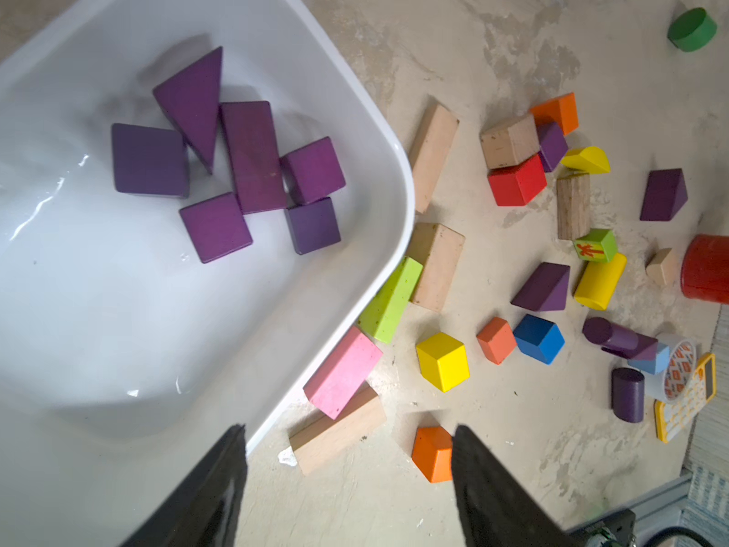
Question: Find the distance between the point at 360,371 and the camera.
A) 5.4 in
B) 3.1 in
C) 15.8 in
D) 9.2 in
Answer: D)

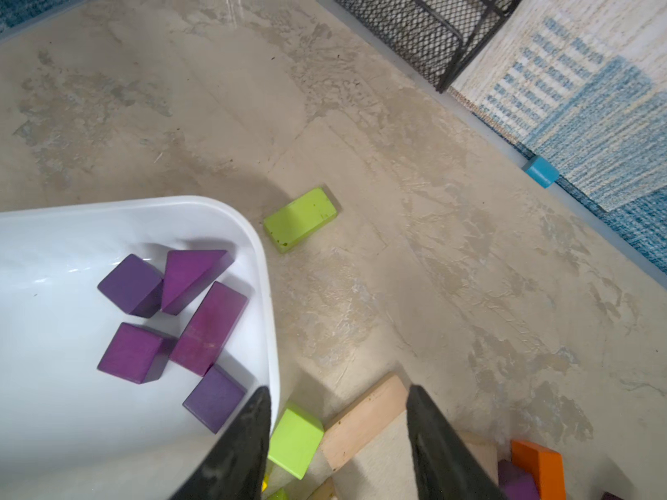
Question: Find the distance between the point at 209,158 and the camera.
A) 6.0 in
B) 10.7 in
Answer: B)

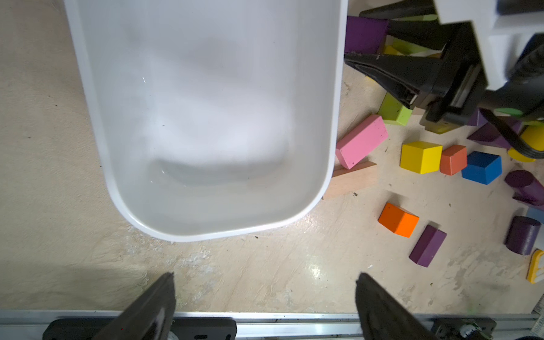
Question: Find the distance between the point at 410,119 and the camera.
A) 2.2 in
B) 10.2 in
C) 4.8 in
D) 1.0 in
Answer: B)

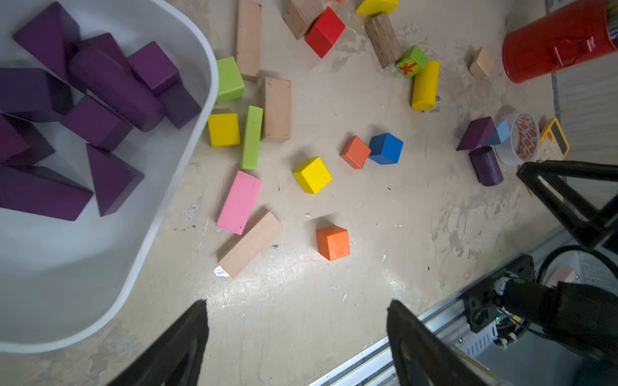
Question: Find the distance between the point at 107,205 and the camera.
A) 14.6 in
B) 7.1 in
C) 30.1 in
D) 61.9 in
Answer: B)

